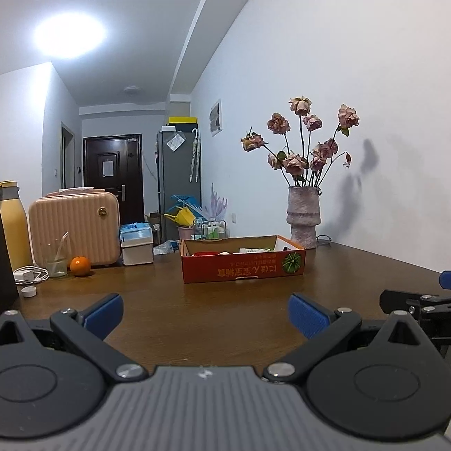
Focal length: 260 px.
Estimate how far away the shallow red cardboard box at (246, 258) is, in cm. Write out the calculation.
Physical span ≈ 32.8 cm
Edges: (181, 262), (307, 255)
Span in pixels = sqrt((307 - 181)^2 + (262 - 255)^2) = 126 px
Depth = focal length * physical span / span in pixels = 260 * 32.8 / 126 = 67.7 cm
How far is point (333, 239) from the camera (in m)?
1.066
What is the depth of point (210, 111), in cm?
275.6
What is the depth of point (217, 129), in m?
2.576
